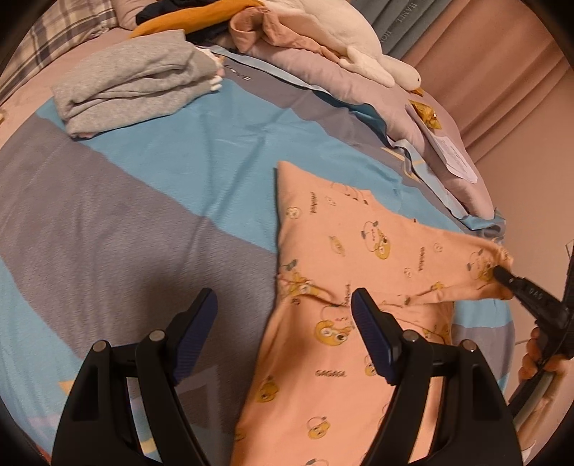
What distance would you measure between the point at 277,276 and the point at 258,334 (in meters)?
0.05

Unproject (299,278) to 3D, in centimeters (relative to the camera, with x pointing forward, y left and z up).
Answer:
(17.2, -1.0, -3.5)

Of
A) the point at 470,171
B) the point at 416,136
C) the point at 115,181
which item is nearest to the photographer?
the point at 115,181

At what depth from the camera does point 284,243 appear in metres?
0.19

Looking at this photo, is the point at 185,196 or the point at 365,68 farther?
the point at 365,68

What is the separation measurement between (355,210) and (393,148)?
0.24m

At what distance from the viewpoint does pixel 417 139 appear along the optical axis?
43.5cm

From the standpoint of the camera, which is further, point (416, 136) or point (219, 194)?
point (416, 136)

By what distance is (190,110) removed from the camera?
241mm

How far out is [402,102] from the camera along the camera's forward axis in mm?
501

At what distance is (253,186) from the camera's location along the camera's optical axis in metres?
0.22

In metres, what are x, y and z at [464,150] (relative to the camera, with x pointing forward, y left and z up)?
(0.749, -0.854, 0.405)

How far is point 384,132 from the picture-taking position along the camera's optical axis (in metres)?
0.40

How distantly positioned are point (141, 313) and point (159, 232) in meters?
0.07

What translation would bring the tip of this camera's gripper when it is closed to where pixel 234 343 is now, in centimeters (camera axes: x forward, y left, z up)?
(2.1, 4.1, -4.9)

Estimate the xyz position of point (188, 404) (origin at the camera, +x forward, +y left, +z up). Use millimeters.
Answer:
(112, 72, -123)

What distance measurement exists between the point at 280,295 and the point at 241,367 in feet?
0.23

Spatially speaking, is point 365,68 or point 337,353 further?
point 365,68

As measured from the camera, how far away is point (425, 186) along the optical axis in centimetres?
42.1

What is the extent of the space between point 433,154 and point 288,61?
41.5 centimetres

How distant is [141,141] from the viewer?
192 mm

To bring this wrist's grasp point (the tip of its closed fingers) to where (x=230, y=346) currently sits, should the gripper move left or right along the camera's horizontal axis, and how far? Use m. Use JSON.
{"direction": "left", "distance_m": 0.043}

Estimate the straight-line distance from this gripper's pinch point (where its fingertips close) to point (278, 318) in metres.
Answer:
0.05

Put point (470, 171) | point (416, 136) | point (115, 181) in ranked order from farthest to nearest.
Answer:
point (470, 171) > point (416, 136) > point (115, 181)

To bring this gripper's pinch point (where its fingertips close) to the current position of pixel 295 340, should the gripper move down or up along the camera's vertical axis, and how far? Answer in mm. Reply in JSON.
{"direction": "down", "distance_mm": 54}

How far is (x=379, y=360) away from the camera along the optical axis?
0.235 ft

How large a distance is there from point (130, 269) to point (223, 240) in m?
0.09
